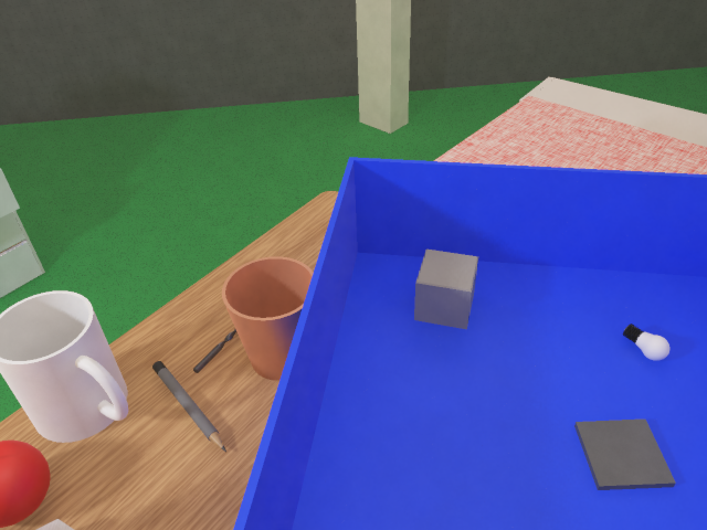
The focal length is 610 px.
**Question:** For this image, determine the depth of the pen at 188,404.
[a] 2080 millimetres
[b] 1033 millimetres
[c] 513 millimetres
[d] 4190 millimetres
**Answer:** c

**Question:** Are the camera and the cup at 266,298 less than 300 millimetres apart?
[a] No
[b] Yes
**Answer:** a

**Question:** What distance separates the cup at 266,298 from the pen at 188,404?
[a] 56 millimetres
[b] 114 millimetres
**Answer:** b

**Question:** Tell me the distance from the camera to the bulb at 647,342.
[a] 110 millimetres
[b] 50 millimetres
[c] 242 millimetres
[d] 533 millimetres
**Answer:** d

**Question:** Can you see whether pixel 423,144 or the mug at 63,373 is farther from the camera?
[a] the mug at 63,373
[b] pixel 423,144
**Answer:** b

